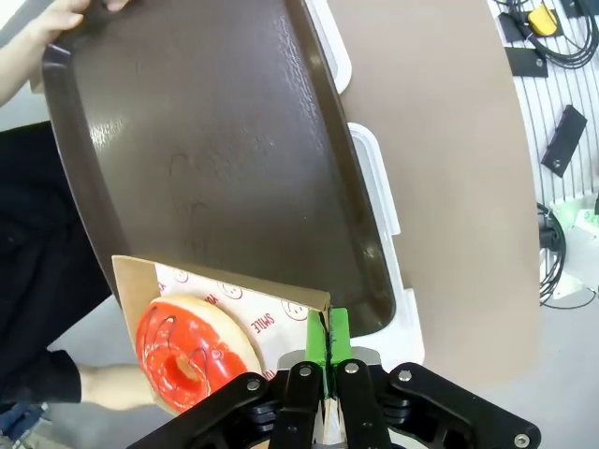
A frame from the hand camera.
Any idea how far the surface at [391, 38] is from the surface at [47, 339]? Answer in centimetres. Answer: 73.9cm
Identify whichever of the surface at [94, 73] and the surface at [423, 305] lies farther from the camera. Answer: The surface at [423, 305]
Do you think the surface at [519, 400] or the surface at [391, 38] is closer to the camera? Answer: The surface at [391, 38]
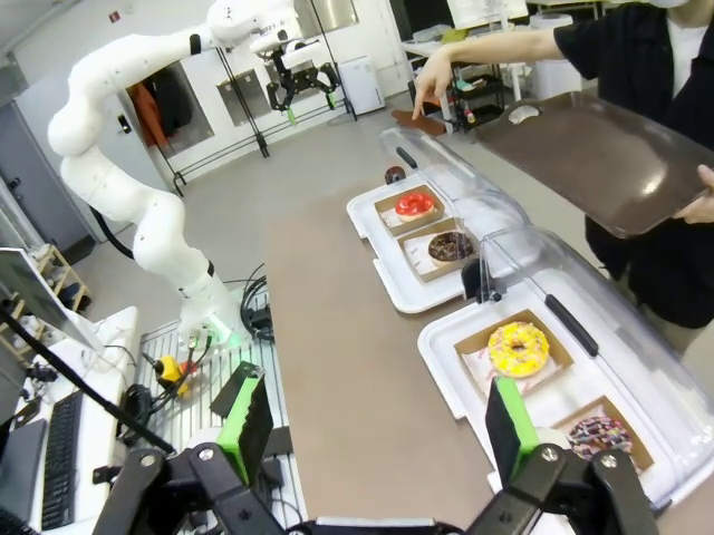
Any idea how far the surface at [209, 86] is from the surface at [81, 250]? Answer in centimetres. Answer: 211.6cm
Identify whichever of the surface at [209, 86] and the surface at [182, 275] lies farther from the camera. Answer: The surface at [209, 86]
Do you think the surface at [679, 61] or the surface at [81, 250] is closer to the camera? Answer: The surface at [679, 61]
